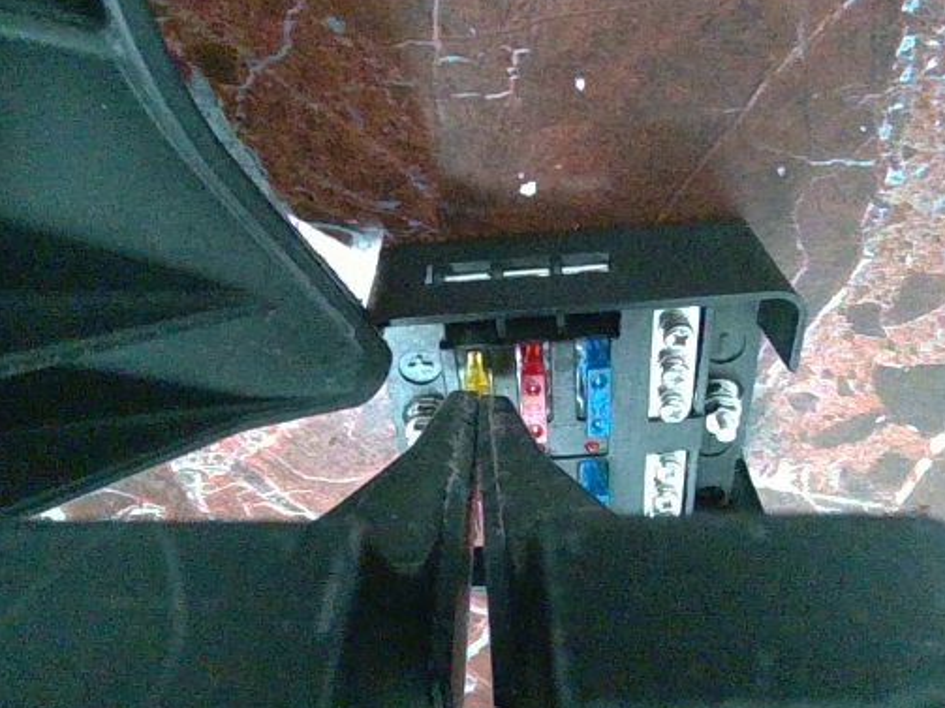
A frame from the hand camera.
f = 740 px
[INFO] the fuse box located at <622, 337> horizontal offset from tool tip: 1.3 inches right
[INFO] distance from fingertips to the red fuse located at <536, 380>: 0.7 inches
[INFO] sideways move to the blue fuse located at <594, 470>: 1.2 inches right
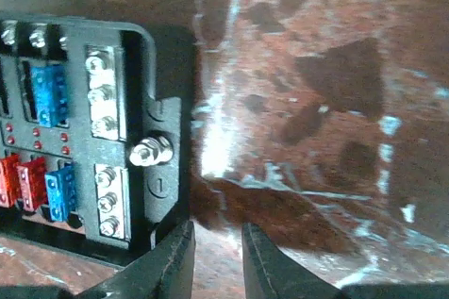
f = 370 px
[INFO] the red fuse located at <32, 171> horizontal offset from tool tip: 2.5 inches left
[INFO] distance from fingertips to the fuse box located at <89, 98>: 2.6 inches
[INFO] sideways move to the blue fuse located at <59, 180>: 2.1 inches left
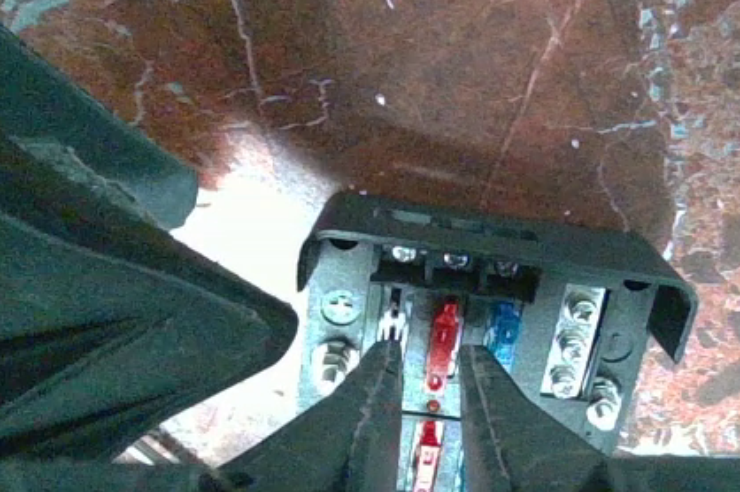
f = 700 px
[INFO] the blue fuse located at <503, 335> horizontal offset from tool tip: 0.8 inches right
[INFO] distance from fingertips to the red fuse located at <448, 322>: 0.6 inches
